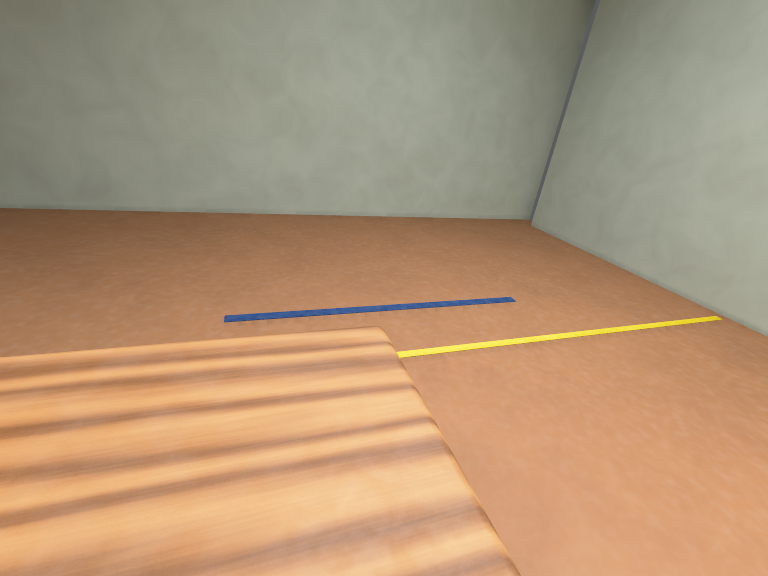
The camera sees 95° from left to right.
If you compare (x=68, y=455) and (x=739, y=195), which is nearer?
(x=68, y=455)

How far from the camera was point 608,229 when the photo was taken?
3.717m

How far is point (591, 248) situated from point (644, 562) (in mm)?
3454

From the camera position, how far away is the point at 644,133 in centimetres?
332.9

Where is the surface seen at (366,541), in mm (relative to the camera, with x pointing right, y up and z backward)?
(-14, -202, -280)

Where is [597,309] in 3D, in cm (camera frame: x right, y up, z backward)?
(162.2, -16.3, -266.8)

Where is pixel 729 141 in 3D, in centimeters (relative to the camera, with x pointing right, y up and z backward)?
(269.1, 114.1, -273.4)

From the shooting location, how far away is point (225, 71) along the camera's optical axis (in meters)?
3.214

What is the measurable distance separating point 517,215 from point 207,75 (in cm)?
403.1

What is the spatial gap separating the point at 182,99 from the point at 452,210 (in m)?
3.162

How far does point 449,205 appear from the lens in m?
4.569

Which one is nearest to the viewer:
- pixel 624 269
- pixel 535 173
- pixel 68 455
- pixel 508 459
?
pixel 68 455

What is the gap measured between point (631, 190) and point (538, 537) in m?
3.524

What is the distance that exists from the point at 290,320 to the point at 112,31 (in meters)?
2.939

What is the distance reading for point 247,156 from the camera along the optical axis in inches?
141.18

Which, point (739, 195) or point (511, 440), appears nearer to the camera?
point (511, 440)

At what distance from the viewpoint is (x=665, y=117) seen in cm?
315.2

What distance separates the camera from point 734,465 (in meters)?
1.473

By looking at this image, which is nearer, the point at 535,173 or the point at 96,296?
the point at 96,296

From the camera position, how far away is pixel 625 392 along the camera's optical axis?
1.822 metres

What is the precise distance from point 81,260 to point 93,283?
1.376ft

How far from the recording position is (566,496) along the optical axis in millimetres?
1262

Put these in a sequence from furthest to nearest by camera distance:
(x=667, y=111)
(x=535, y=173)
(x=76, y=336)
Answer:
(x=535, y=173)
(x=667, y=111)
(x=76, y=336)
